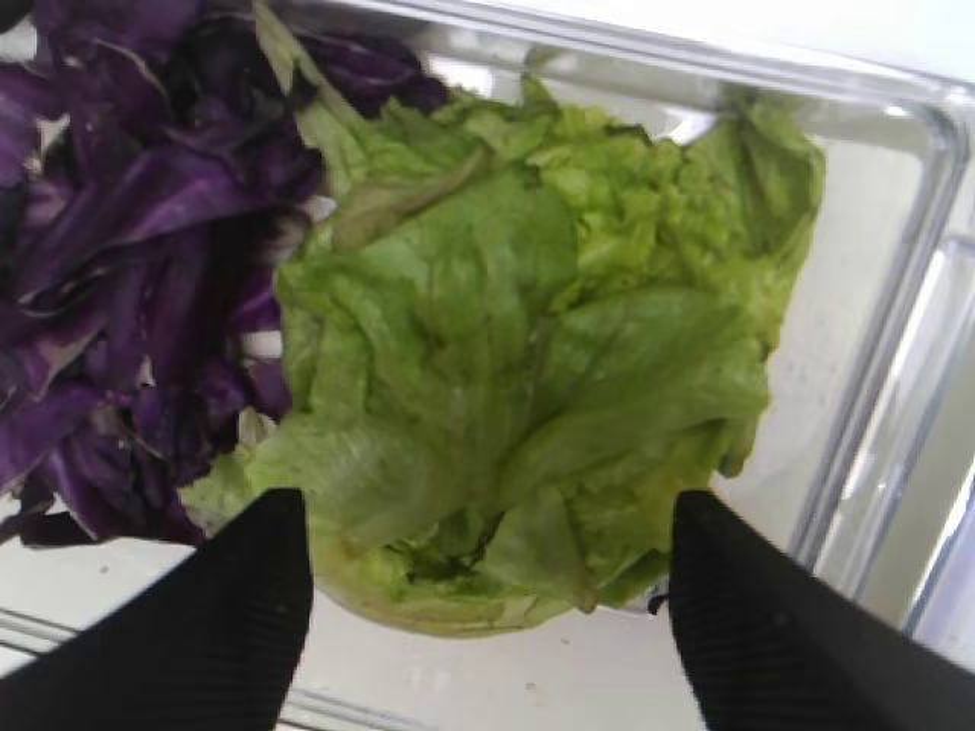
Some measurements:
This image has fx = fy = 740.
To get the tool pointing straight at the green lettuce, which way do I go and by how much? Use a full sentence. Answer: Lining the jaws up with the green lettuce requires a translation of 9 mm to the right and 31 mm up.
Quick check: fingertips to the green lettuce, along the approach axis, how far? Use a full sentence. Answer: To be level with the green lettuce, the gripper must still advance 33 mm.
